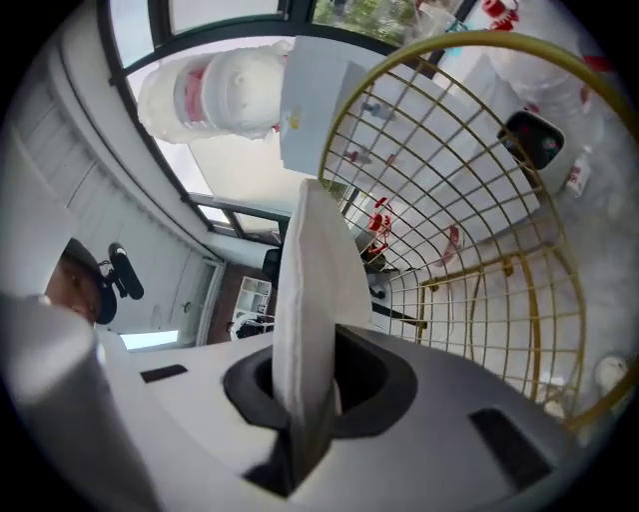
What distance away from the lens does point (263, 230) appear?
244.7 centimetres

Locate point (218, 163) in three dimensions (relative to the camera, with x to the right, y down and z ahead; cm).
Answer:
(-100.3, -84.3, 113.3)

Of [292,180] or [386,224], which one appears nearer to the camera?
[386,224]

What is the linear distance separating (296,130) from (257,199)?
1.579 m

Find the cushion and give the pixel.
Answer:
(315, 271)

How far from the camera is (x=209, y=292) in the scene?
269.0cm

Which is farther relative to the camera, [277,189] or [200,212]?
[200,212]

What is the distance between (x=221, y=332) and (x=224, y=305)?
2.022 ft

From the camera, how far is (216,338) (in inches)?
104.51

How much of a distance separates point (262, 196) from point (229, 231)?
1.400 metres

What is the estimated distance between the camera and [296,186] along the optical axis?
4.517 feet

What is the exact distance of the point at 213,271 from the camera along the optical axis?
3.250 m

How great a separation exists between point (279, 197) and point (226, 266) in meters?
2.749

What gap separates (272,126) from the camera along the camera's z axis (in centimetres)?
32.2

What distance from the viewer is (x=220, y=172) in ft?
4.077

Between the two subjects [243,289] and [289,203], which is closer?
[289,203]

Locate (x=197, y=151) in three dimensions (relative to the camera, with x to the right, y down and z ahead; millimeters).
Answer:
(-1162, -925, 979)

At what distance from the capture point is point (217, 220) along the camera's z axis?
2.273 meters
